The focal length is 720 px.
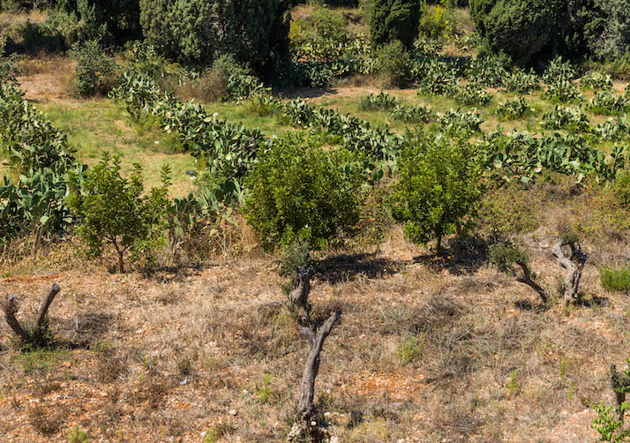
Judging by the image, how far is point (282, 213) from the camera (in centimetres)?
1284

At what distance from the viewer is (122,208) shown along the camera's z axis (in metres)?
12.7

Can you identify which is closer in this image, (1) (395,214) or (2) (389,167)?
(1) (395,214)

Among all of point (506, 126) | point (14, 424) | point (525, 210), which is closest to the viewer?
point (14, 424)

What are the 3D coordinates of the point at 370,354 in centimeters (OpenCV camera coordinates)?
(83, 183, 1034)

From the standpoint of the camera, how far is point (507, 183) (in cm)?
1662

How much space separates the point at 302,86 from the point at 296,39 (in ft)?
23.3

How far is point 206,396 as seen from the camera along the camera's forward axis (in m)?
9.54

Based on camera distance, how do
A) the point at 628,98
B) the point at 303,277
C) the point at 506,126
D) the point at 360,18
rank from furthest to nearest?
the point at 360,18 > the point at 628,98 > the point at 506,126 > the point at 303,277

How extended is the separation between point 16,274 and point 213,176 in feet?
16.9

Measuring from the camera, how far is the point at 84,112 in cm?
2400

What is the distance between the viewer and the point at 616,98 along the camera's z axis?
87.5ft

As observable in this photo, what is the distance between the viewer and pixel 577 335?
10.5 m

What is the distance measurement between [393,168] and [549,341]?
25.2 feet

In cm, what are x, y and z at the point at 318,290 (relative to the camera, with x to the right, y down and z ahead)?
(12, 112, 1235)

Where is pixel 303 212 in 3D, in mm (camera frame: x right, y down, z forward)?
(-141, -193, 12727)

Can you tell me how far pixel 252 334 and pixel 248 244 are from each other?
3.66m

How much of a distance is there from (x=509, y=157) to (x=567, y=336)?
810cm

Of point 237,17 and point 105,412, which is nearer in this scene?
point 105,412

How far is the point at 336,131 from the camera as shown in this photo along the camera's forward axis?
21318 mm

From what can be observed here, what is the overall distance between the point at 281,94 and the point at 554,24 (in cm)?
1387

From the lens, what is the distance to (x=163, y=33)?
27.6 meters
